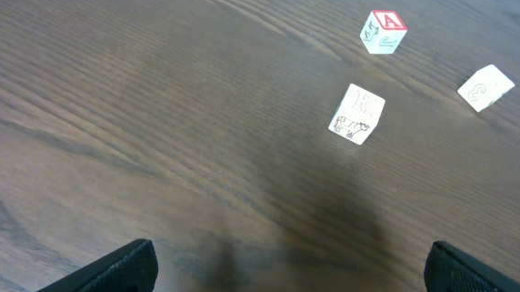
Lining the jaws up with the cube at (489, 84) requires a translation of 8 inches to the right and 0 inches up.
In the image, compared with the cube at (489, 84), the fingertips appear lower.
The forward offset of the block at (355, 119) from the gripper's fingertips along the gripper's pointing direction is 5 inches.
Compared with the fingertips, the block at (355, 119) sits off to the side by 2 inches to the right.
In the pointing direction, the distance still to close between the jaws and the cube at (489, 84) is 8 inches.
